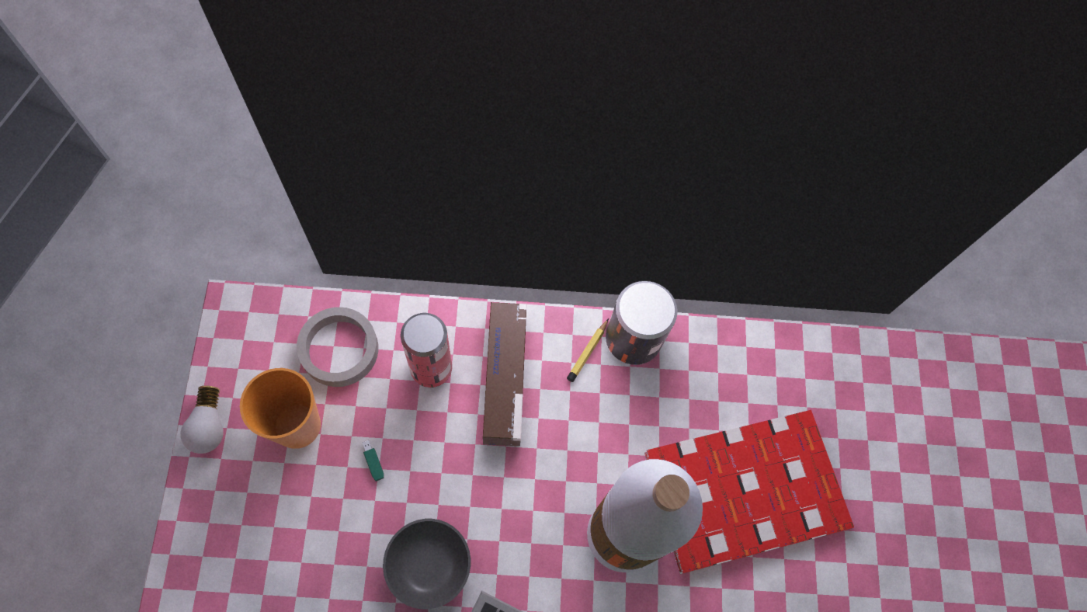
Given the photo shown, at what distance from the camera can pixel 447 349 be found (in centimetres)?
102.6

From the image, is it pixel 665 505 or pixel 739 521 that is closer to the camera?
pixel 665 505

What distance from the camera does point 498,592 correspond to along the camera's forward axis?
1.025 metres

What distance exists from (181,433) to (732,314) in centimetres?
118.8

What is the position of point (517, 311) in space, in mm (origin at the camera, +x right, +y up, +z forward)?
(-33, -7, 1108)

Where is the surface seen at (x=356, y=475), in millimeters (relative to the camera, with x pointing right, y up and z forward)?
(-226, -205, 1065)

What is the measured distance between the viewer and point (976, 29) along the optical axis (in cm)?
104.5

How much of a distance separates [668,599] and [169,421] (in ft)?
3.712

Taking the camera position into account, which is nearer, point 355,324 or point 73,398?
point 355,324

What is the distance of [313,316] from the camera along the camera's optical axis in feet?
3.640

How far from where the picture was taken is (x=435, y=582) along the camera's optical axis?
1021 millimetres

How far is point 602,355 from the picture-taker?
3.729 ft

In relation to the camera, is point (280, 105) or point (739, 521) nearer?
point (739, 521)

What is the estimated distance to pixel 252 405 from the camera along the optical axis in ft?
3.297

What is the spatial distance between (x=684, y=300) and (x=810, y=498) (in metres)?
0.850

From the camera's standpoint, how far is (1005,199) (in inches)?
55.61

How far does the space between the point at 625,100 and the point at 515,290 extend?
718mm
